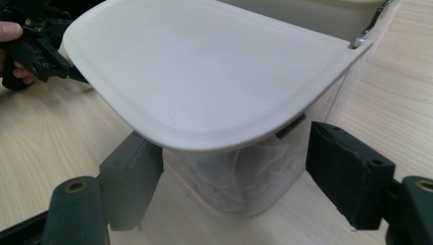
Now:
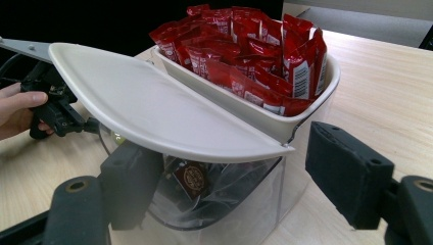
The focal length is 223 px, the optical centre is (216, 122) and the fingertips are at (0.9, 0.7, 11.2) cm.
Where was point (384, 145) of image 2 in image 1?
[412, 93]
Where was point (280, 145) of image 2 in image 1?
[348, 47]
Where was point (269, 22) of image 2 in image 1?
out of view
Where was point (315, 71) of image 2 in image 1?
out of view
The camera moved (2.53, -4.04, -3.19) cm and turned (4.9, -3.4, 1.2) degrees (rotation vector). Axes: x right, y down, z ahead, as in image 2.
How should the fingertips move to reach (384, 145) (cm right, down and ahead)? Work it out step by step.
Match in image 1: (412, 93)
Lens distortion: small
With the camera's turn undone = (412, 93) rotated by (-4.9, 3.4, -1.2) degrees = (434, 107)
Shift in x = 434 - 384 = 50 px
Pixels from centre = 434 - 216 = 218 px
Depth = (focal length × move right - pixels from centre × move ahead) / shift = (223 × 2.53 - 218 × (-3.19)) / 50 = (564.19 - (-695.42)) / 50 = 1259.61 / 50 = 25.2 cm
Right of the camera ≈ 19.3 cm
Down from the camera ≈ 2.7 cm
Offset = (right, down, depth) - fingertips = (19.3, 2.7, 25.2) - (0.9, 0.7, 11.2) = (18.4, 2.0, 14.0) cm
Between the fingers? no
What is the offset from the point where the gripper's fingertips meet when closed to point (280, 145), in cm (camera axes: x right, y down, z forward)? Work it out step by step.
Match in image 1: (348, 47)
Lens distortion: small
With the camera's turn undone = (348, 47) rotated by (-4.9, 3.4, -1.2) degrees = (361, 62)
Shift in y = 62 - 145 = -83 px
Pixels from centre = 62 - 122 = -60 px
Depth = (focal length × move down - pixels from centre × move ahead) / shift = (223 × (-4.04) - (-60) × (-3.19)) / (-83) = (-900.92 - 191.4) / (-83) = -1092.32 / (-83) = 13.2 cm
Right of the camera = (x - centre x) × depth / focal length = (280 - 216) × 13.2 / 223 = 3.8 cm
Down from the camera = (y - centre y) × depth / focal length = (145 - 122) × 13.2 / 223 = 1.4 cm
Offset = (right, down, depth) - fingertips = (3.8, 1.4, 13.2) - (0.9, 0.7, 11.2) = (2.9, 0.7, 2.0) cm
Between the fingers? no
